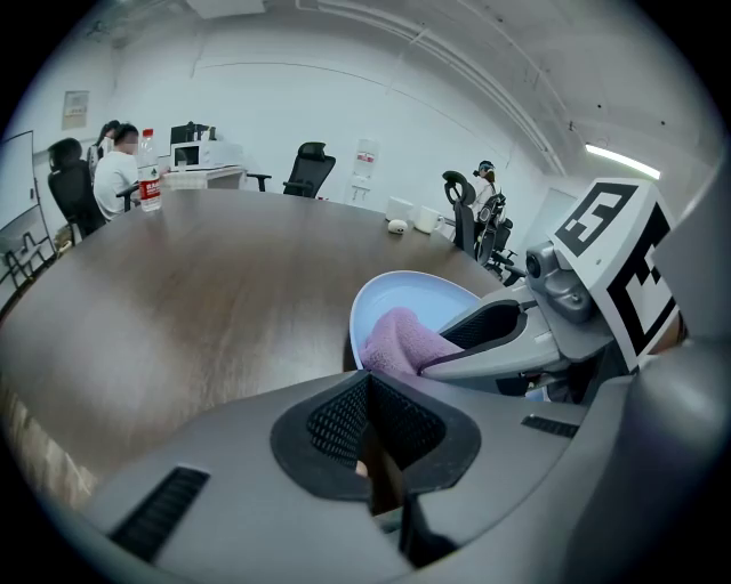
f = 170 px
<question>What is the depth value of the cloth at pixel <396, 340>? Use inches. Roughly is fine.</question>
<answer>The cloth at pixel <396, 340> sits about 5 in away.</answer>
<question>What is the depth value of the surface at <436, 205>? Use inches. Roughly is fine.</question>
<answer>The surface at <436, 205> sits about 103 in away.</answer>
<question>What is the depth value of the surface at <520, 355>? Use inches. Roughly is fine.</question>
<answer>The surface at <520, 355> sits about 3 in away.</answer>
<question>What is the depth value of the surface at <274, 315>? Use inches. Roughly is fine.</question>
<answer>The surface at <274, 315> sits about 7 in away.</answer>
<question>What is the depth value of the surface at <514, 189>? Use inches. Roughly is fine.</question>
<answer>The surface at <514, 189> sits about 113 in away.</answer>
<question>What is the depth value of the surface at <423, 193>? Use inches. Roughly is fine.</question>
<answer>The surface at <423, 193> sits about 97 in away.</answer>
